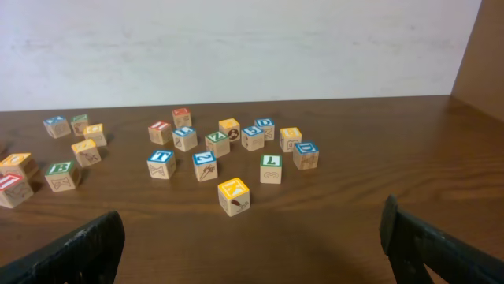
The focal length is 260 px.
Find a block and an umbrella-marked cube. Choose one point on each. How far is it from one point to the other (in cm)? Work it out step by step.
Block: pixel (233, 189), depth: about 30.9 cm
Umbrella-marked cube: pixel (16, 192), depth: about 33.1 cm
Offset across the image: about 28.5 cm
Depth offset = 33.1 - 30.9 = 2.2 cm
Total distance = sqrt(offset across the image^2 + depth offset^2) = sqrt(28.5^2 + 2.2^2) = 28.6 cm
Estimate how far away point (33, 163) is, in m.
0.387
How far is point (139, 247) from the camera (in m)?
0.277
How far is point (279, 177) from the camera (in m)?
0.358
